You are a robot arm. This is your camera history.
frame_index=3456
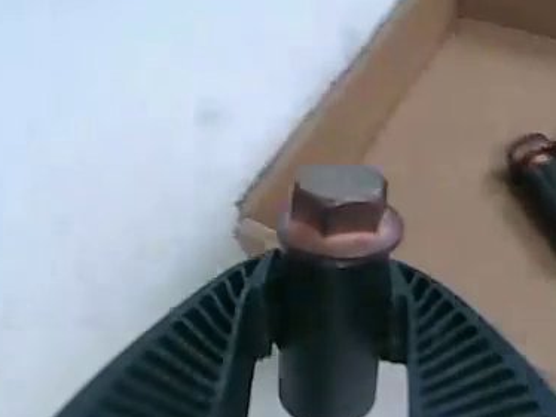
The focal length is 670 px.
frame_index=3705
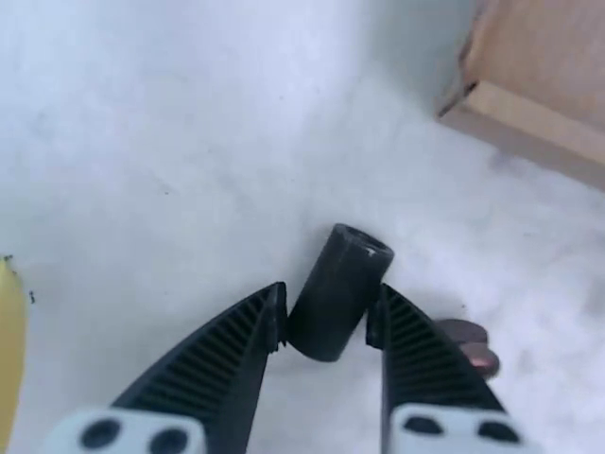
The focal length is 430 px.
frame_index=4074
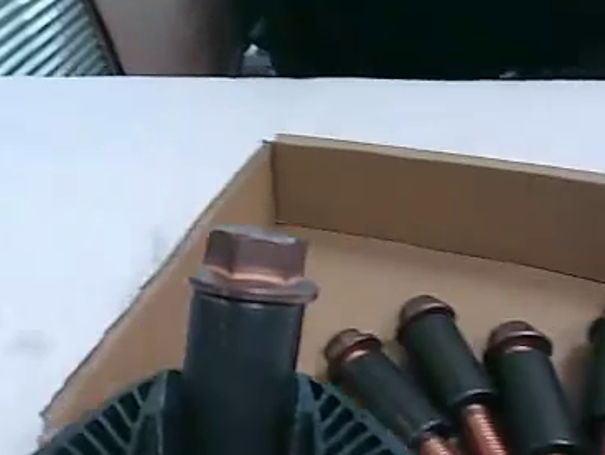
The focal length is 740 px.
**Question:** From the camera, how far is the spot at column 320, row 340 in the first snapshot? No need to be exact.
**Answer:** The camera depth at the spot at column 320, row 340 in the first snapshot is 5 inches.

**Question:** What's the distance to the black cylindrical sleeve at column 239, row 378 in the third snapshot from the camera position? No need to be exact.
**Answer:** The black cylindrical sleeve at column 239, row 378 in the third snapshot sits 5 inches from the camera.

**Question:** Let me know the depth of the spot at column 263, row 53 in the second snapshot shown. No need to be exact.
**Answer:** The camera is separated from the spot at column 263, row 53 in the second snapshot shown by 5 inches.

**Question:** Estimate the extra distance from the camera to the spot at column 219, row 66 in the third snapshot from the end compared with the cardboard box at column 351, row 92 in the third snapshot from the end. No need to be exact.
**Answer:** From the camera, the spot at column 219, row 66 in the third snapshot from the end is more distant than the cardboard box at column 351, row 92 in the third snapshot from the end by 3 inches.

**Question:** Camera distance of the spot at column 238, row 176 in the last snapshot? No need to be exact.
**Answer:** The distance between the camera and the spot at column 238, row 176 in the last snapshot comes out to 11 inches.

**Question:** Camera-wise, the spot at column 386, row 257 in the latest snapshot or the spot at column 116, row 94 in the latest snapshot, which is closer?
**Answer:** Between the spot at column 116, row 94 in the latest snapshot and the spot at column 386, row 257 in the latest snapshot, the nearer to the camera turns out to be the spot at column 386, row 257 in the latest snapshot.

